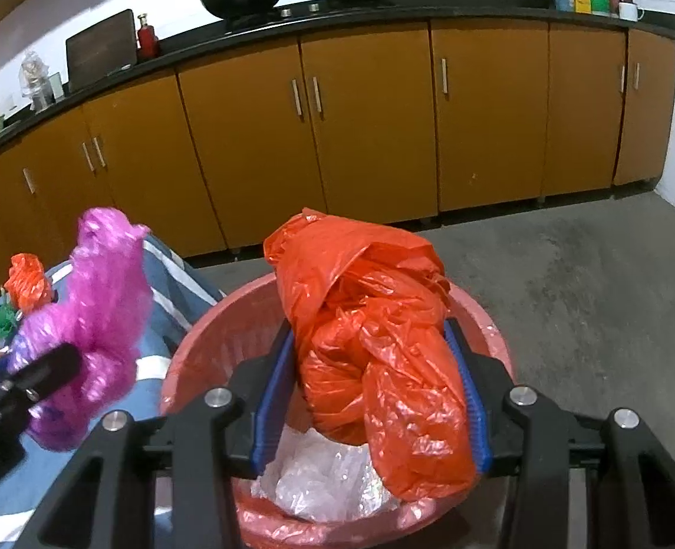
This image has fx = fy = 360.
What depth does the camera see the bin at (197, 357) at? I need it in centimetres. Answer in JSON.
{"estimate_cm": 30.6}
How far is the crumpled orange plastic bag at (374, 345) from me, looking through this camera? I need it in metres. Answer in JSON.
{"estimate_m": 0.098}
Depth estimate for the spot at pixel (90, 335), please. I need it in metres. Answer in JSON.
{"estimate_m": 0.146}
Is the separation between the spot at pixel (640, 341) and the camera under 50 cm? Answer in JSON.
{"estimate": false}
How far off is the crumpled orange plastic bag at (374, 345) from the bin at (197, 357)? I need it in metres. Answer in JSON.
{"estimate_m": 0.255}
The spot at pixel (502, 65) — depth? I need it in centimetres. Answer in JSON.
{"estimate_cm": 87.5}
